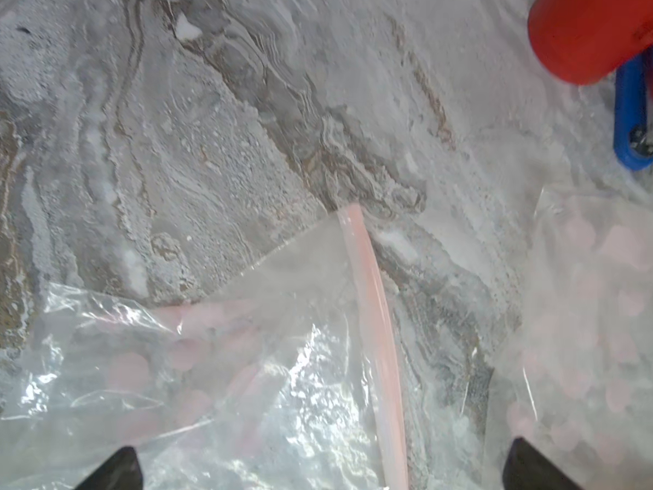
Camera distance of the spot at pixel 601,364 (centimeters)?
29.6 cm
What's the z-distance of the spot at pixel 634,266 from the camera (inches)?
12.3 in
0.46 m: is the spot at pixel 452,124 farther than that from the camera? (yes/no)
No
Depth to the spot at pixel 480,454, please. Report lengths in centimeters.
27.1 cm
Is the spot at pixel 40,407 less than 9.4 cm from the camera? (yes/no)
No
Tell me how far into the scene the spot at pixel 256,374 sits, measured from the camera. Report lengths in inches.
10.0 in
